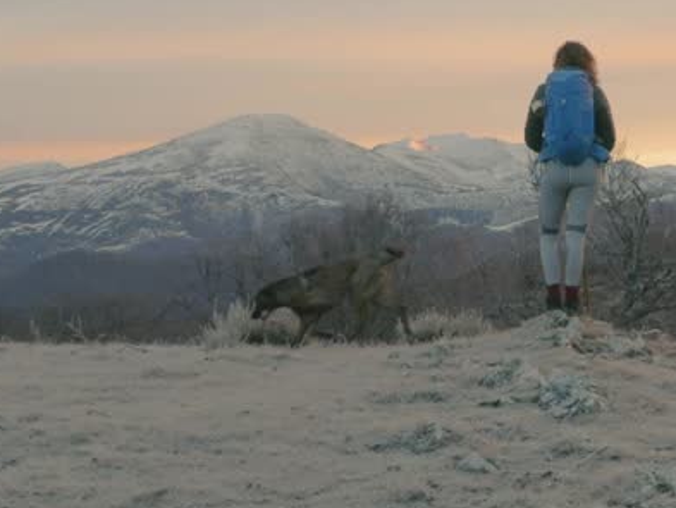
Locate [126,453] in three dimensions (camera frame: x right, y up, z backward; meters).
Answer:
(-1.13, -1.09, -7.72)

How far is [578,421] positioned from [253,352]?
3.99m

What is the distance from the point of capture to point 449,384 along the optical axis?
29.1 ft

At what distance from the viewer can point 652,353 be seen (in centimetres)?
975

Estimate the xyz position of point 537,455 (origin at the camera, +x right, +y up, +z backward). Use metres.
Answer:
(1.07, -1.07, -7.01)

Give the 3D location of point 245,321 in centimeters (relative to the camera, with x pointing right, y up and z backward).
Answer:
(-84, -63, -1296)

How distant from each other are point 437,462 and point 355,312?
521 cm

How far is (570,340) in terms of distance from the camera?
32.8ft

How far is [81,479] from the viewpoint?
7255 millimetres

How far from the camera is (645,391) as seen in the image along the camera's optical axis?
8.34 m

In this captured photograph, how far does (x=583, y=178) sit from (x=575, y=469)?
446 cm

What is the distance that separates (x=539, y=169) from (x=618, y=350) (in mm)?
1980

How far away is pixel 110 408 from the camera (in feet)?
29.1

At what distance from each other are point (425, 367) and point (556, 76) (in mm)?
2770

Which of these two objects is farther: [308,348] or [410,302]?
[410,302]

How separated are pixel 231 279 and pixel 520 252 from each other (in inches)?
1079

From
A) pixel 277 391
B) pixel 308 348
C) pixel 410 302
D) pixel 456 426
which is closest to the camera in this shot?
pixel 456 426

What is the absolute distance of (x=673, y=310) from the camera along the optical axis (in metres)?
22.1

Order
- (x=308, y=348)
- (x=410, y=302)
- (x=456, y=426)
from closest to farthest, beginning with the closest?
(x=456, y=426) < (x=308, y=348) < (x=410, y=302)

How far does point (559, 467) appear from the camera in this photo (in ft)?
22.0

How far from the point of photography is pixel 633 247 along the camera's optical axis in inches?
661
